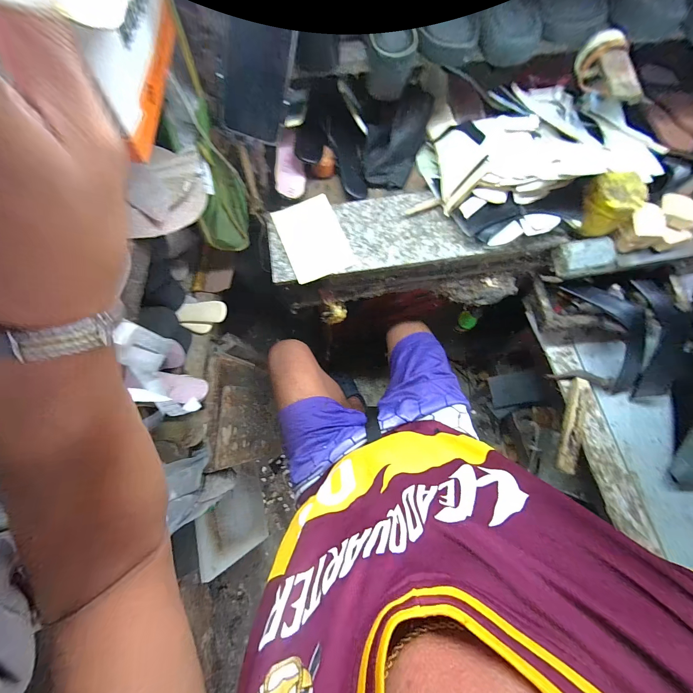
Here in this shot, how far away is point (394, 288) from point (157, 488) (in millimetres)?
540

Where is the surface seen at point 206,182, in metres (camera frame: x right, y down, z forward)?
(-0.228, -0.266, 0.482)

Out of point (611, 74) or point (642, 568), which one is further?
point (611, 74)

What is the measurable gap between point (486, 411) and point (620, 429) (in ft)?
1.552

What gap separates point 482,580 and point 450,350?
1066 mm

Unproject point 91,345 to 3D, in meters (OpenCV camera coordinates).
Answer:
(-0.114, 0.000, 0.133)

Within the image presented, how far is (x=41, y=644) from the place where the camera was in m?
0.195

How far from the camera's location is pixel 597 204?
522 millimetres

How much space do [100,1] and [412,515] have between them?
0.462 m

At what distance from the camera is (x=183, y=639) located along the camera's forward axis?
0.699 ft

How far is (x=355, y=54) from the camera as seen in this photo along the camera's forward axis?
1.505ft

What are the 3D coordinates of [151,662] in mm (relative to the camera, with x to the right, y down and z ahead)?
(-126, 204, 192)

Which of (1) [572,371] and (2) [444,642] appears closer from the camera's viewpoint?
(2) [444,642]

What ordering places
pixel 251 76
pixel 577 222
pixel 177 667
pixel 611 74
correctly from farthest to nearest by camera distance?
pixel 577 222 → pixel 611 74 → pixel 251 76 → pixel 177 667

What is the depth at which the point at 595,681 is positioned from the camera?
135mm

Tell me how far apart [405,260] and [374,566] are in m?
0.491

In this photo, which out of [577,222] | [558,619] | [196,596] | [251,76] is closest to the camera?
[558,619]

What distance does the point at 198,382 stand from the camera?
1.849 feet

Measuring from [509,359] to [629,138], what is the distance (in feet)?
2.026

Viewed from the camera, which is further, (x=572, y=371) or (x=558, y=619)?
(x=572, y=371)

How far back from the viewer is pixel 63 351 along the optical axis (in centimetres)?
12.4

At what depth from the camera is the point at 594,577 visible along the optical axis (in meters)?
0.174

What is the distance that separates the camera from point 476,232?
555 mm
